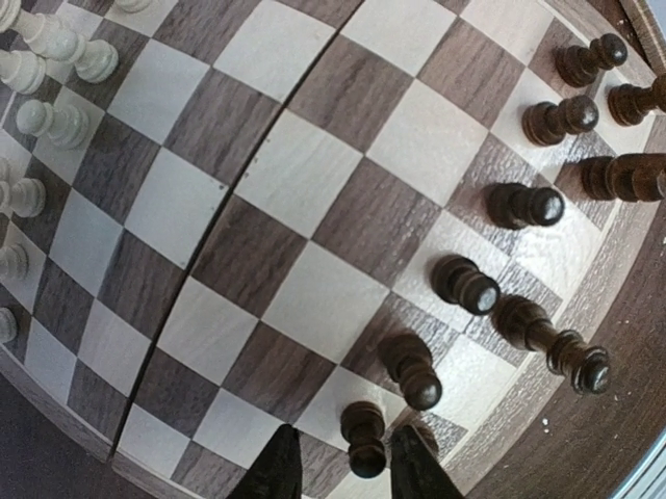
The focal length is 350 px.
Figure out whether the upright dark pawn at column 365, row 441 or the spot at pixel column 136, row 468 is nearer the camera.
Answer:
the upright dark pawn at column 365, row 441
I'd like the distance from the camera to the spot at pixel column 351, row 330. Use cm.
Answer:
around 11.1 cm
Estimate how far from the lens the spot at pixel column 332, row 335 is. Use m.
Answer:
around 0.111 m
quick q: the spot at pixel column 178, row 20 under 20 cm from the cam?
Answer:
yes
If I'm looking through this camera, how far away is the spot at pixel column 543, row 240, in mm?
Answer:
around 108 mm
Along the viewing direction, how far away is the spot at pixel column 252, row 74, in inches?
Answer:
around 3.8 in
